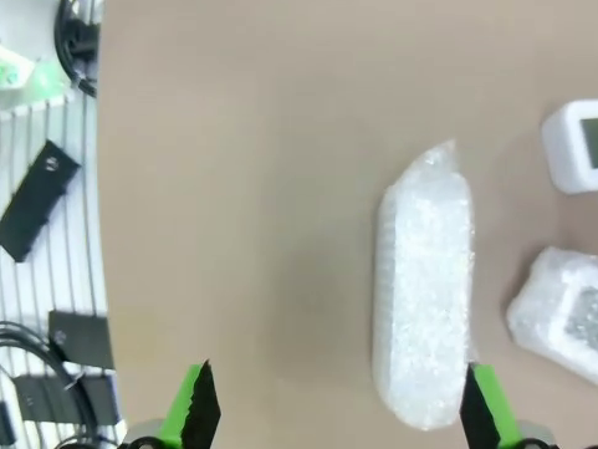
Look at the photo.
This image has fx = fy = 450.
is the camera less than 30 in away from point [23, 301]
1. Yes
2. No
1
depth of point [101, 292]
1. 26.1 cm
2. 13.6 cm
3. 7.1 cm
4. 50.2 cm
4
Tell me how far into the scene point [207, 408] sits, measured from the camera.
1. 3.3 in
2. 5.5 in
2
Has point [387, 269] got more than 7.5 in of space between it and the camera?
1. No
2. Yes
2
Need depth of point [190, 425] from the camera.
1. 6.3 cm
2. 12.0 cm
2
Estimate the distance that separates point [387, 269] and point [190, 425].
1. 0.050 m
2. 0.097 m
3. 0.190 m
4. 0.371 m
3
